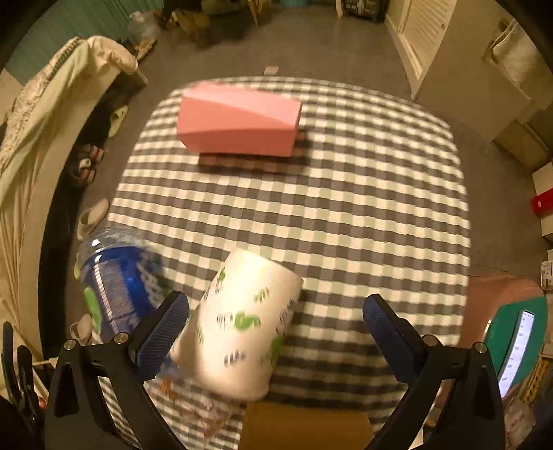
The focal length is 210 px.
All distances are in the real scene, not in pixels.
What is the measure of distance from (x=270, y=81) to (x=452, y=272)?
27.7 centimetres

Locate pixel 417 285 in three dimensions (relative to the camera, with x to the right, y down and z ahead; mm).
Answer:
(116, 44, 144)

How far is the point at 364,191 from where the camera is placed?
16.7 cm

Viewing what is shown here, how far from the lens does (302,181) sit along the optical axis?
174 millimetres

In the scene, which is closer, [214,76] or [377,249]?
[377,249]

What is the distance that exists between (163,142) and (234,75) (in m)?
0.97

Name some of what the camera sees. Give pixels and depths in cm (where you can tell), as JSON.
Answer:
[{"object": "checked worktop", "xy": [363, 180], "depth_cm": 16.9}, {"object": "white leaf-print cup", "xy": [242, 321], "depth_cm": 10.1}, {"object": "pink cup", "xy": [238, 121], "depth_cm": 13.8}, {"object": "brown cup", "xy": [304, 429]}]

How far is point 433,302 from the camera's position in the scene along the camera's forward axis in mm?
138

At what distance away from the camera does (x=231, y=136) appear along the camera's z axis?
0.487ft

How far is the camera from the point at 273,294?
110 mm

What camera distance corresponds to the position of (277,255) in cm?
16.4

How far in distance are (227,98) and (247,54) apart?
1225mm

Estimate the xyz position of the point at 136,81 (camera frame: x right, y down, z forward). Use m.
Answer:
(-0.927, -1.002, 0.910)

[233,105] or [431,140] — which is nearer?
[233,105]

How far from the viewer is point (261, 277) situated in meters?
0.11

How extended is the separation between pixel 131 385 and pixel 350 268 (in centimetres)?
15.4

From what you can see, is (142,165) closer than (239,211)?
No

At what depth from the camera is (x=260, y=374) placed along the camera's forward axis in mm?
98
